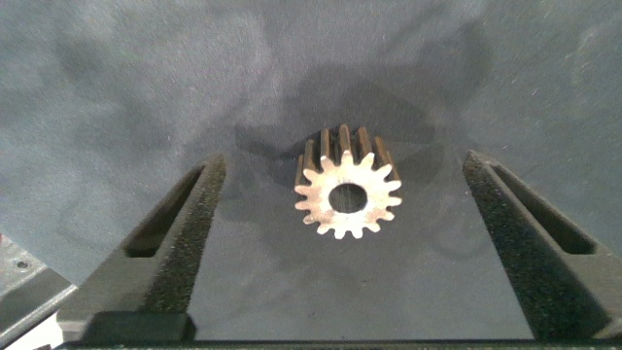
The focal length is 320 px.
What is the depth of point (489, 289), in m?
0.190
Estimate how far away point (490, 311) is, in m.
0.201
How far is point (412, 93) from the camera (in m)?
0.129
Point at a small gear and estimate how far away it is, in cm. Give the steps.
Pixel: (348, 180)
Edges: (344, 124), (350, 231)
Size in the image = √((350 - 344)² + (231 - 124)²) = 107 px
True size ≈ 4.4 cm
Distance = focal length × true size / size in the image = 320 × 4.4 / 107 = 13.2 cm
